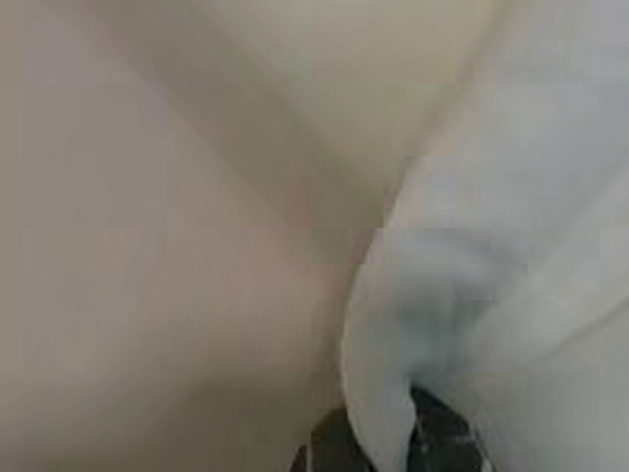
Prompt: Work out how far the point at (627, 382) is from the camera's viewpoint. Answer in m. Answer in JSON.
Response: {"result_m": 0.099}

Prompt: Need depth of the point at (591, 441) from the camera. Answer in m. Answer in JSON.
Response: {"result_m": 0.097}

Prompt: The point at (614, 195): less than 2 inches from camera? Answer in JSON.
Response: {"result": false}

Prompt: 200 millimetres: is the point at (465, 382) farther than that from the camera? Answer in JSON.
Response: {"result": false}

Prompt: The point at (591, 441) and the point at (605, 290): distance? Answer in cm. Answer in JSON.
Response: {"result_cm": 1.6}

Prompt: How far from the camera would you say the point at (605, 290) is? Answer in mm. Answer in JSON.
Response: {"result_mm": 97}

